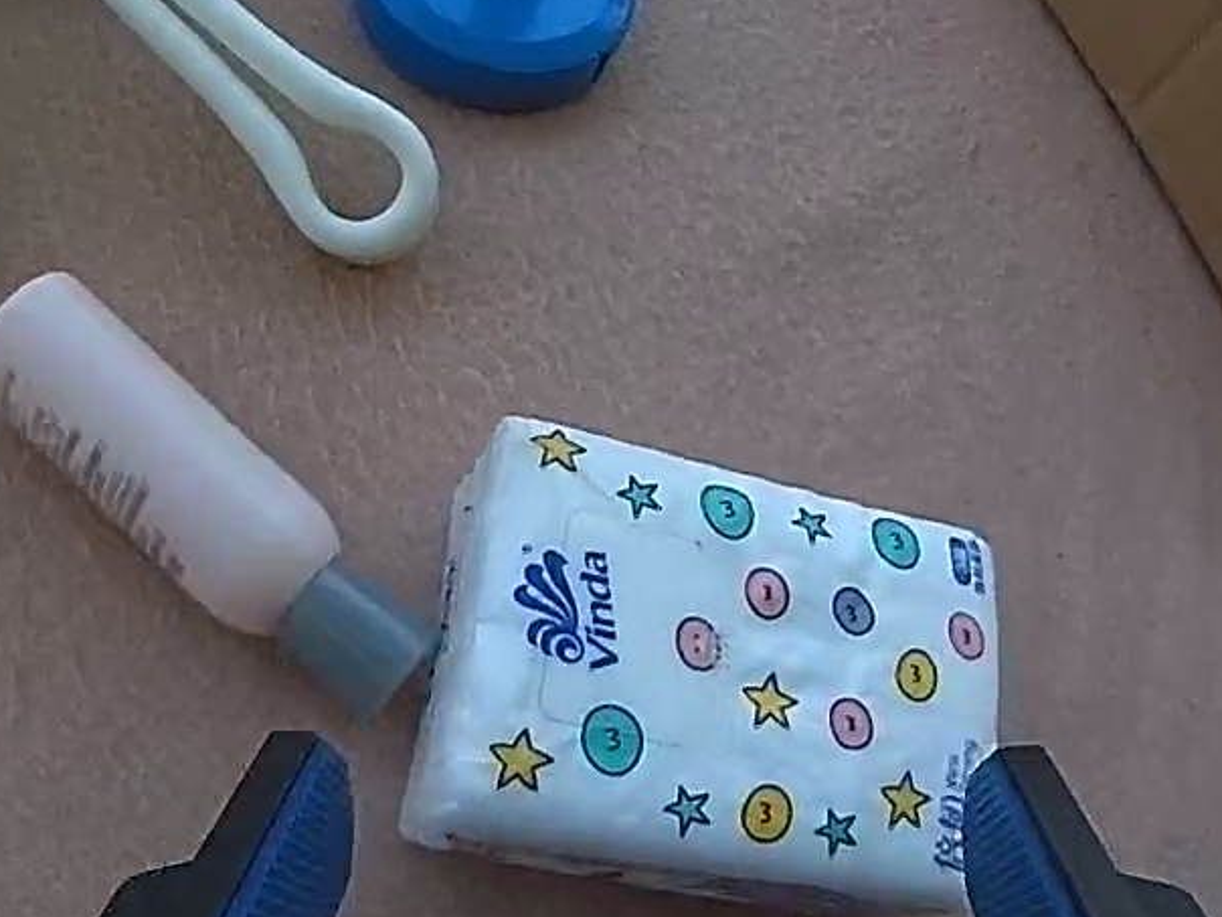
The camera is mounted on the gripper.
In Hebrew reading order, which of the star-patterned tissue pack at 715,689 or the small pink bottle at 158,466 would be read last?
1) the star-patterned tissue pack
2) the small pink bottle
Answer: 2)
In standard pixel coordinates, does the star-patterned tissue pack at 715,689 have a smaller x-coordinate than the white looped massager at 168,1?
1) yes
2) no
Answer: 2)
